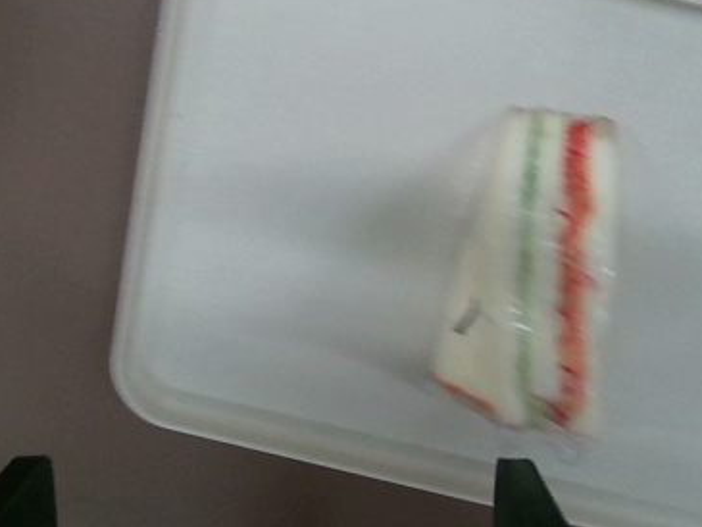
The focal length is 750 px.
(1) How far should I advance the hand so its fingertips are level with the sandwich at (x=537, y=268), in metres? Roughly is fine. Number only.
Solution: 0.20
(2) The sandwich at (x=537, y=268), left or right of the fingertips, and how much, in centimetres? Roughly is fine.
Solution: 11 to the right
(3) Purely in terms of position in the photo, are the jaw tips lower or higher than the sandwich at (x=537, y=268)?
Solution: lower
